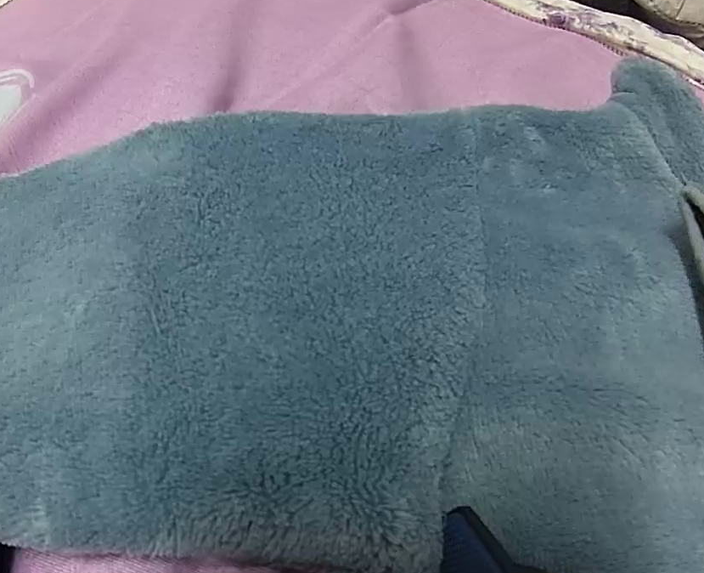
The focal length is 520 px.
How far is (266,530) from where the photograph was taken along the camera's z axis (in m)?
0.087

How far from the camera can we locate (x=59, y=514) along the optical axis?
7.8 cm

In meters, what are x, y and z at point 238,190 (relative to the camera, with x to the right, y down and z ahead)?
(-0.029, -0.026, 0.136)

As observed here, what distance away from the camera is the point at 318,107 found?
0.208 meters

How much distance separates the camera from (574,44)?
298 millimetres

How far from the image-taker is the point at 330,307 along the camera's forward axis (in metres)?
0.119

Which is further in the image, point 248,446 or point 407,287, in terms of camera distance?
point 407,287

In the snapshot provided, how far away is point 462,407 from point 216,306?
5.8 centimetres

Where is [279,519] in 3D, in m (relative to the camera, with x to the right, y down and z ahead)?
(-0.012, 0.042, 0.088)

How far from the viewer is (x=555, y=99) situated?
24.4 cm

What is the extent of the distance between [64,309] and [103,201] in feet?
0.123

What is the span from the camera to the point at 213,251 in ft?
0.401

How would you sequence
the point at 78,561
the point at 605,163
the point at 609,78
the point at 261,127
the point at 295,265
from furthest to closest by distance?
the point at 609,78 > the point at 605,163 > the point at 261,127 > the point at 295,265 > the point at 78,561

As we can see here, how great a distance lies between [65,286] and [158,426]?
4.6 cm

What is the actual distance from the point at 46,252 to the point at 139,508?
0.075m

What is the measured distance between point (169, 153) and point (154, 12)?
211 millimetres

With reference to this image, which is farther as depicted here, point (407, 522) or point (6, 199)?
point (6, 199)

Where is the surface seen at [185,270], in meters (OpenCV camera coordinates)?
(-0.038, -0.004, 0.117)

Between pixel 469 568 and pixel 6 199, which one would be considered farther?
pixel 6 199

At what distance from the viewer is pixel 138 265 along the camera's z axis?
116 mm

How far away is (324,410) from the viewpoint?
0.337 feet

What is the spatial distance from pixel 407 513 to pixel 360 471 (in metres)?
0.012

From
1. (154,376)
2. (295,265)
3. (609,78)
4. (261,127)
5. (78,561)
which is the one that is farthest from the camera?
(609,78)
